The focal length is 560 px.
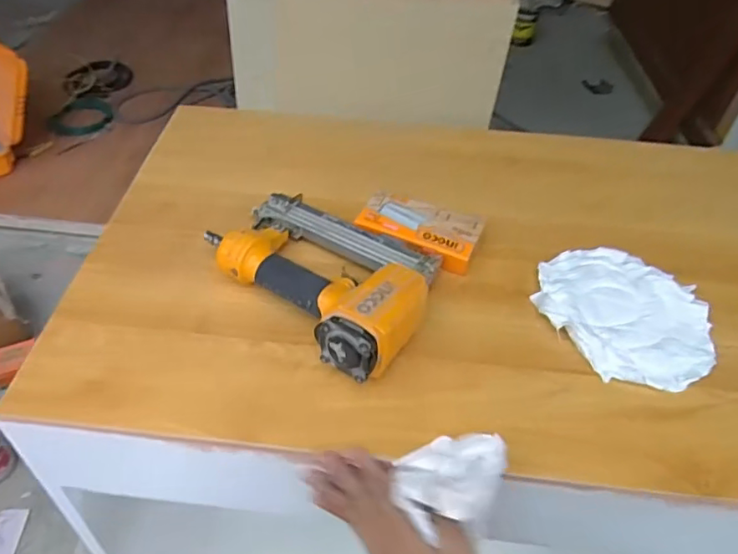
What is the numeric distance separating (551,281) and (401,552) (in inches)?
11.63

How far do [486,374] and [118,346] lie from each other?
0.333 metres

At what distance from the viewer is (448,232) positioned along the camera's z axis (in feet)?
1.962

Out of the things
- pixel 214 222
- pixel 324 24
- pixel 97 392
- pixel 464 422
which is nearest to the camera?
pixel 97 392

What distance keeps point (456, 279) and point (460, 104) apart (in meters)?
1.250

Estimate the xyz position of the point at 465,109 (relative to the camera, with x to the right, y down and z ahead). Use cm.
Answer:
(28.9, -50.5, 171.3)

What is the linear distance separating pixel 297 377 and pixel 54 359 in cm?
21.1

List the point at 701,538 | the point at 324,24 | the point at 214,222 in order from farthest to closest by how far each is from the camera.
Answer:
the point at 324,24
the point at 701,538
the point at 214,222

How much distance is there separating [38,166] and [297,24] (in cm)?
117.0

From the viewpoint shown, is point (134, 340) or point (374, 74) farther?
point (374, 74)

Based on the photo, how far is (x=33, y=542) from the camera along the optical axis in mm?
1274

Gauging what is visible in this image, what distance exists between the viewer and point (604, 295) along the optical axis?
56.9 cm

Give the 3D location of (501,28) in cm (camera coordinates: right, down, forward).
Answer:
(35.5, -67.4, 154.8)

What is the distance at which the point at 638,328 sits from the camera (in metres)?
0.546

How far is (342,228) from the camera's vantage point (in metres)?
0.590

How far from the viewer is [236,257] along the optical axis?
52.4 centimetres

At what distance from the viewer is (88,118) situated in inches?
94.80

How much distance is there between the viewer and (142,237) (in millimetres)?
598

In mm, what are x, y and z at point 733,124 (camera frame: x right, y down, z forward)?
(1429, -601, 2323)

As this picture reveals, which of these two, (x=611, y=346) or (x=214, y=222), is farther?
(x=214, y=222)

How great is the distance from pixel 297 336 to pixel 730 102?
8.102 ft

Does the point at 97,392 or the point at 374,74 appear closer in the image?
the point at 97,392

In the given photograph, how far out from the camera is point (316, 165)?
75.1cm
